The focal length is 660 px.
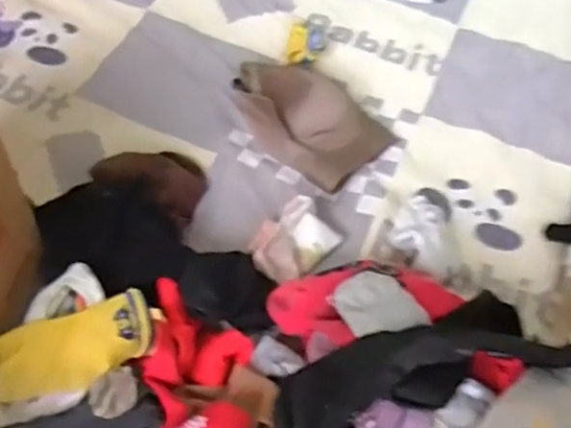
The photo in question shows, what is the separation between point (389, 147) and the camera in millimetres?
763

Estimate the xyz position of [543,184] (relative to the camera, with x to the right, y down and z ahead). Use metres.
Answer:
(0.289, -0.033, 0.745)

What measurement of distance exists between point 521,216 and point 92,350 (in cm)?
45.9

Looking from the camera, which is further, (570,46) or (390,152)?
(570,46)

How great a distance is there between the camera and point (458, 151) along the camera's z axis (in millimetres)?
772

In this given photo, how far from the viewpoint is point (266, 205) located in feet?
2.321

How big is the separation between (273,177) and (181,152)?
0.353 feet

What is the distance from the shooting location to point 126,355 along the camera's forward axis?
1.737 ft

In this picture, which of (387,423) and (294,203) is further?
(294,203)

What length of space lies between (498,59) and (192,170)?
43.1cm

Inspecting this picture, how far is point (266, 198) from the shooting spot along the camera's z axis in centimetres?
71.1

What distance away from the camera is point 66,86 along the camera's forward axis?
2.595ft

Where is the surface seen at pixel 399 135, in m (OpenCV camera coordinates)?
(0.135, -0.092, 0.782)

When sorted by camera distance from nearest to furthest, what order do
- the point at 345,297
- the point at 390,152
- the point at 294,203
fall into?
the point at 345,297, the point at 294,203, the point at 390,152

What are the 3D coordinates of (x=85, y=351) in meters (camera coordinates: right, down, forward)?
(-0.166, 0.115, 0.550)

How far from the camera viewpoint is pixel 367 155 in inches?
29.38

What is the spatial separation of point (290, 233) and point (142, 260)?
146mm

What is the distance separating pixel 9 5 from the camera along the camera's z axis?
0.854 meters

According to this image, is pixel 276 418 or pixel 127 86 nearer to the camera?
pixel 276 418

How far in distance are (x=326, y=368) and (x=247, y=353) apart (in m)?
0.086

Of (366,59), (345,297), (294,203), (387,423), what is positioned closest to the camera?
(387,423)

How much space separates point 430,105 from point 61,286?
482 millimetres

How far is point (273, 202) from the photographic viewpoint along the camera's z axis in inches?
27.93
